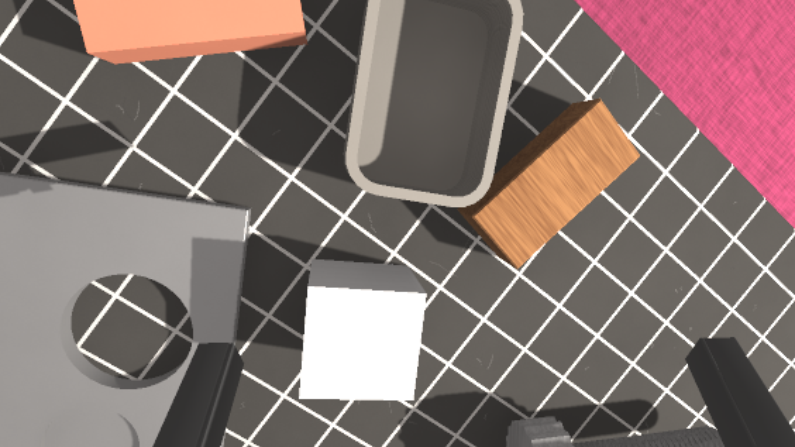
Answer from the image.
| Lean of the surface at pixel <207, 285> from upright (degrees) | 90 degrees |
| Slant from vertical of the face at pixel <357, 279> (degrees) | 0 degrees |
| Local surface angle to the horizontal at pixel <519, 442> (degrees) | 90 degrees |
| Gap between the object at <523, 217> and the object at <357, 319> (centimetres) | 3.6 centimeters |
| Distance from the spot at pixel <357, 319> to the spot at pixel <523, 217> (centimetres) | 8.6 centimeters |
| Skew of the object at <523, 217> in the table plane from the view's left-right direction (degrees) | 42 degrees |
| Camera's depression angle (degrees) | 78 degrees |
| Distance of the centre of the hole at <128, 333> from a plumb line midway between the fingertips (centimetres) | 12.4 centimeters |
